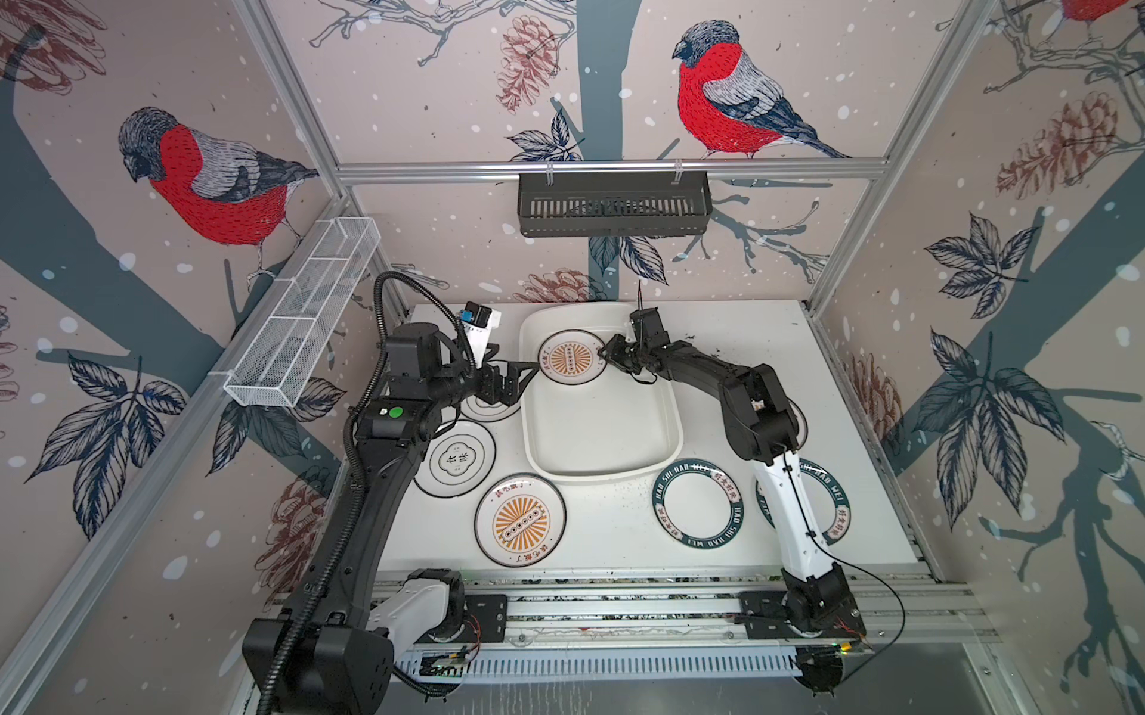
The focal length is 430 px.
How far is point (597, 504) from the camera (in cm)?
87.8
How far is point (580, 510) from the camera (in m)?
0.87
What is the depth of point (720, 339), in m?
1.16
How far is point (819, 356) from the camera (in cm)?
112.6
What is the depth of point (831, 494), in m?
0.88
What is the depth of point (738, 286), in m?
1.23
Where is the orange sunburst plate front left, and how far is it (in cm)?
(520, 519), 85.6 cm
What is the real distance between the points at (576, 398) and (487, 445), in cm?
23.2
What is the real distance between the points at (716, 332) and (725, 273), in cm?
17.0
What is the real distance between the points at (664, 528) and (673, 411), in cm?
23.1
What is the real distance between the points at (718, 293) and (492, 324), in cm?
81.2
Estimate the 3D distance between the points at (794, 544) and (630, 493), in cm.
32.7
